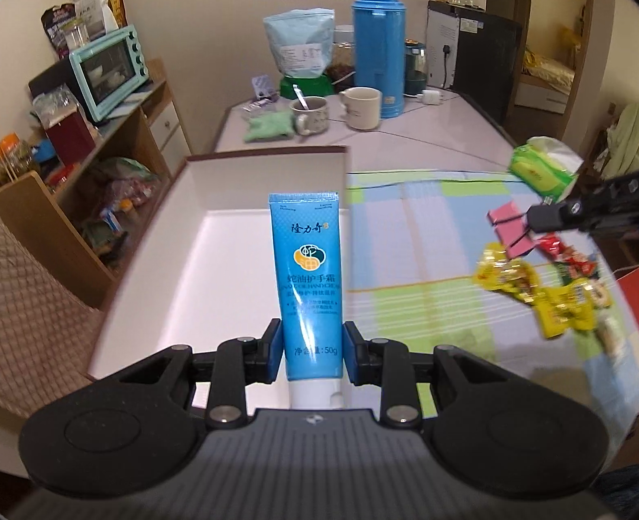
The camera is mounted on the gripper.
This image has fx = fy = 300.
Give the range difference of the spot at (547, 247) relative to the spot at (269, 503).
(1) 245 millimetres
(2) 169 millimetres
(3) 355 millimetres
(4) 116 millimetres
(3) 355 millimetres
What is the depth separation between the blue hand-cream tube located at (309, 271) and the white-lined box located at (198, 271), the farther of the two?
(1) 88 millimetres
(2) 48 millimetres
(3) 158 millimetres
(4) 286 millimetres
(4) 286 millimetres
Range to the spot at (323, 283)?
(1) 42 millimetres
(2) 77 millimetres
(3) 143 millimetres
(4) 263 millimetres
(3) 143 millimetres
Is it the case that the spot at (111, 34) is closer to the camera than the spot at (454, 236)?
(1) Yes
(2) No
(2) No
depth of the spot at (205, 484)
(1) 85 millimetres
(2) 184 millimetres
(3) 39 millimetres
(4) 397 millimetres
(3) 39 millimetres
